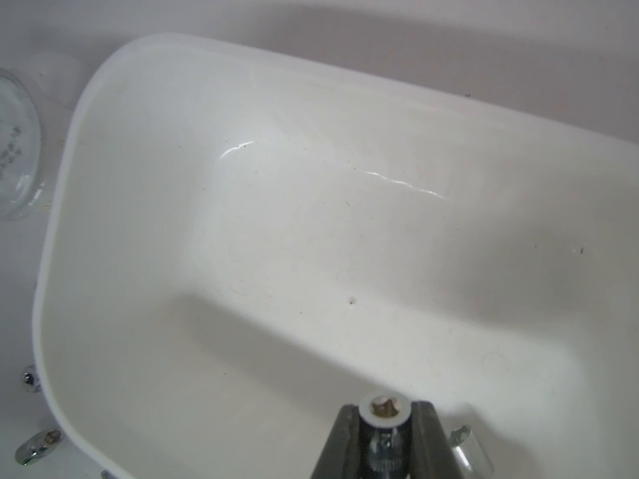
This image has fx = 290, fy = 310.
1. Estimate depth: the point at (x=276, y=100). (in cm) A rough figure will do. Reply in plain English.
The depth of the point at (x=276, y=100) is 13cm.
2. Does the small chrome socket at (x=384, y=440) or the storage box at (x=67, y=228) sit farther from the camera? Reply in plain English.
Of the small chrome socket at (x=384, y=440) and the storage box at (x=67, y=228), the more remote from the camera is the storage box.
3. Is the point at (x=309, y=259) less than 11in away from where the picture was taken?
yes
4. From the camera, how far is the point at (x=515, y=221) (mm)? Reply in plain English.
The point at (x=515, y=221) sits 125mm from the camera.
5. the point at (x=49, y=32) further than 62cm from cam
no
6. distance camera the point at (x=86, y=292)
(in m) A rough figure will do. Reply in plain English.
The point at (x=86, y=292) is at a depth of 0.16m.
